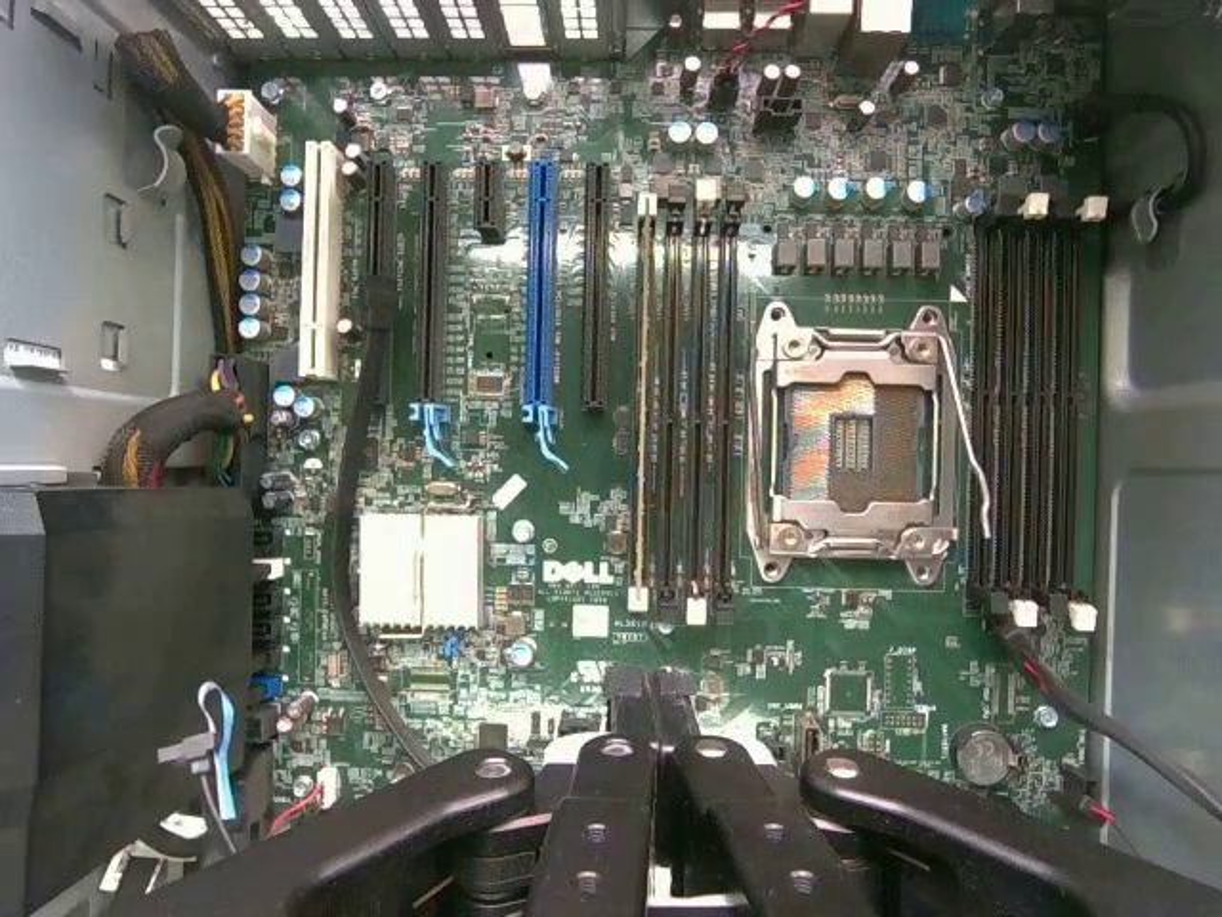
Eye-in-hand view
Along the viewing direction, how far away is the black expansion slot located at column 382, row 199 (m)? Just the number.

0.276

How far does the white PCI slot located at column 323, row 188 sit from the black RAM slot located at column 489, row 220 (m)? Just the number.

0.061

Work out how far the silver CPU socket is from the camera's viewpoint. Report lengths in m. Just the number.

0.277

